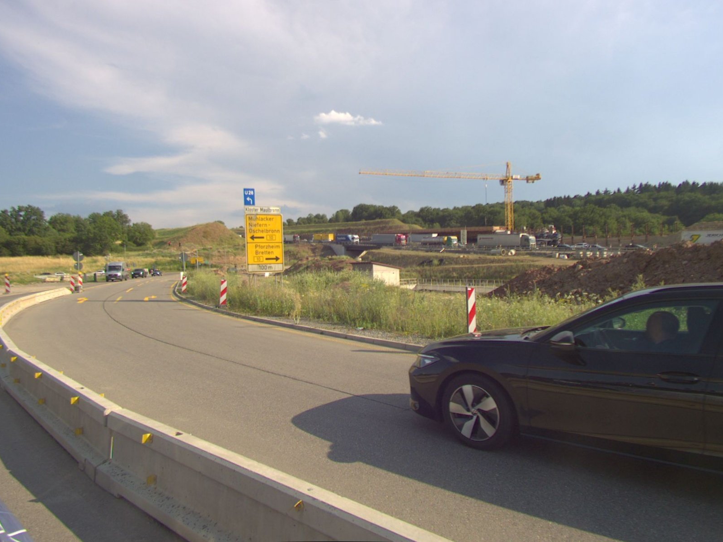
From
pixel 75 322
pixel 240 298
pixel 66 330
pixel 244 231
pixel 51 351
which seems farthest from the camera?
pixel 244 231

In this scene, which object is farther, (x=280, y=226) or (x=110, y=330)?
(x=280, y=226)

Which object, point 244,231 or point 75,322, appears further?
point 244,231

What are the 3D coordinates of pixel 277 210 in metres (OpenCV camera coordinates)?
(-4.47, -3.11, 23.64)

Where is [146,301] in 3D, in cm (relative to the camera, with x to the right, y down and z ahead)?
(-1220, 171, 2490)

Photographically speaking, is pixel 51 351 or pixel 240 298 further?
pixel 240 298

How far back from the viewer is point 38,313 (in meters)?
18.0

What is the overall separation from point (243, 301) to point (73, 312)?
698 cm

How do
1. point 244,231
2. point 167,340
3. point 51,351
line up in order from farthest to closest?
point 244,231
point 167,340
point 51,351

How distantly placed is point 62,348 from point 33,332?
3654 millimetres

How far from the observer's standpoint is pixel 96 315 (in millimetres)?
17005

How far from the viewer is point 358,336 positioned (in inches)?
422

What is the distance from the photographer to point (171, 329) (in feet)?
41.7

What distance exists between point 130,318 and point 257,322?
5101mm

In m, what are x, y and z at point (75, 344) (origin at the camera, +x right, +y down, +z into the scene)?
(-6.40, 1.59, 9.74)

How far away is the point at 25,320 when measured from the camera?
14835 millimetres

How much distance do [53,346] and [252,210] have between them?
568 inches

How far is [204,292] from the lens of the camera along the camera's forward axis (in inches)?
948

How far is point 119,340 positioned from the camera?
34.7 feet

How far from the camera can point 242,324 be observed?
1399cm

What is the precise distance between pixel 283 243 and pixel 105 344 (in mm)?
14179

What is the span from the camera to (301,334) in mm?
11799

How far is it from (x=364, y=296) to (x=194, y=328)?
5742 mm
